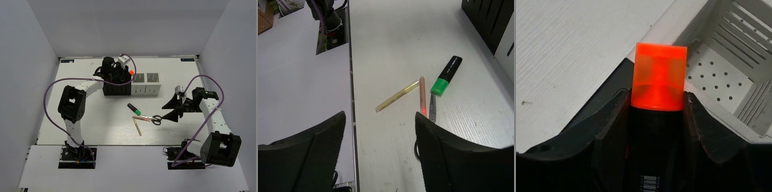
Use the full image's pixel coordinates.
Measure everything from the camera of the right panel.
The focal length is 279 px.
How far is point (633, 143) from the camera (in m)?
0.131
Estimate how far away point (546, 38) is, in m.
0.296
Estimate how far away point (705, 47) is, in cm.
28.3
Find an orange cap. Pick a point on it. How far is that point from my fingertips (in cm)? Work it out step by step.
Where the fingertips would meet: at (656, 99), depth ≈ 14.9 cm
Orange cap: at (657, 79), depth ≈ 13.3 cm
Forward = object depth - fingertip depth = 13.3 - 14.9 = -1.6 cm
Right of the fingertips ≈ 0.1 cm
Down from the fingertips ≈ -1.1 cm
Straight-line distance = √(forward² + right² + down²) = √((-1.6)² + 0.1² + (-1.1)²) = 1.9 cm
